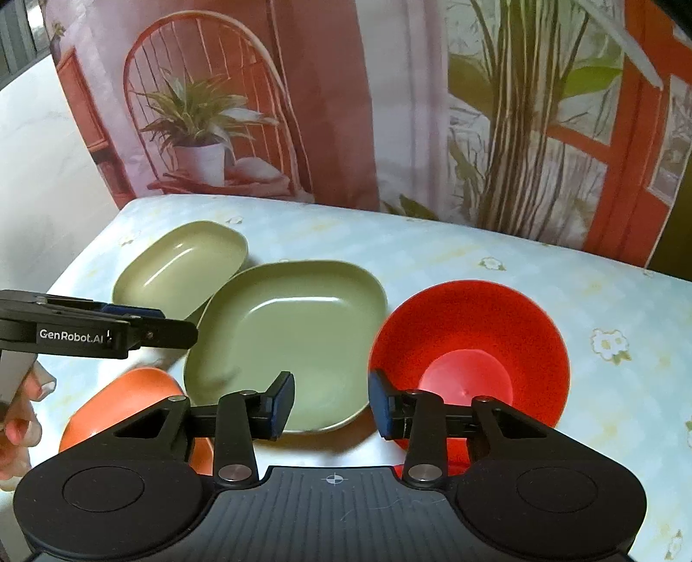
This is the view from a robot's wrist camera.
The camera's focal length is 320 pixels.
**Which object, pixel (568, 374) or pixel (280, 284), has more distance to the camera?**
Pixel (280, 284)

**Locate the table with one point. Not visible? Then just say "n/a".**
(432, 268)

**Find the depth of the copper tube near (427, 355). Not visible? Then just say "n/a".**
n/a

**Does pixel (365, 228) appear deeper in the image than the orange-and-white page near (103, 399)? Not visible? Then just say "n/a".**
n/a

**Where in the image can you see a red round plastic bowl? Not visible? Then just say "n/a".**
(471, 350)

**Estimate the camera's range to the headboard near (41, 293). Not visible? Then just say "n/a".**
n/a

